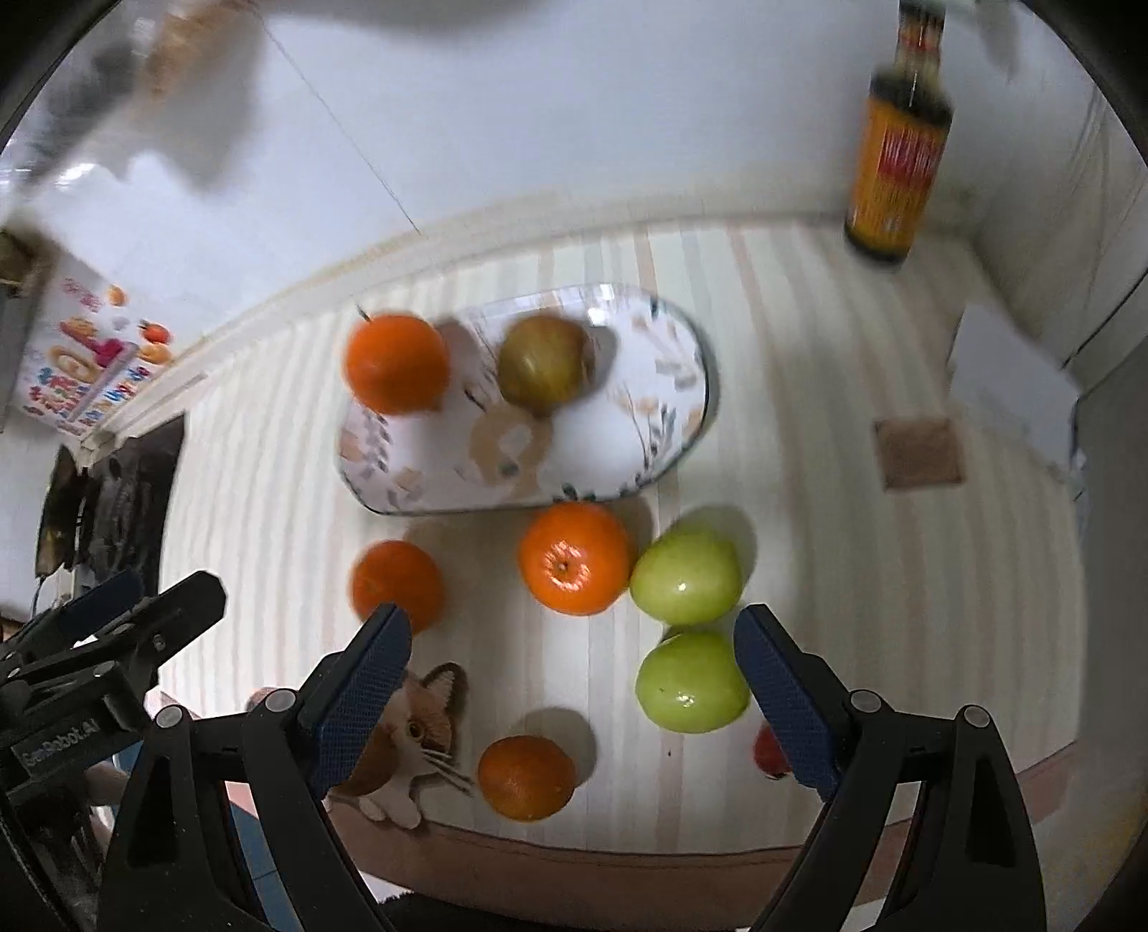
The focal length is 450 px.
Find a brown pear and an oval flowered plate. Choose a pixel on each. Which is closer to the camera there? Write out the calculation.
Brown pear: pixel (542, 359), depth ≈ 25.5 cm
Oval flowered plate: pixel (596, 444), depth ≈ 29.3 cm
Depths: 25.5 < 29.3
Answer: brown pear
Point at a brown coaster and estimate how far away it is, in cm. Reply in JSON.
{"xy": [918, 455], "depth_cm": 24.0}
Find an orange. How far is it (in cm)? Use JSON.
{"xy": [399, 361], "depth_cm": 28.1}
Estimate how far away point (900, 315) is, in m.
0.27
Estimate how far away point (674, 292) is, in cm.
32.2
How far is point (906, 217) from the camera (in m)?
0.22
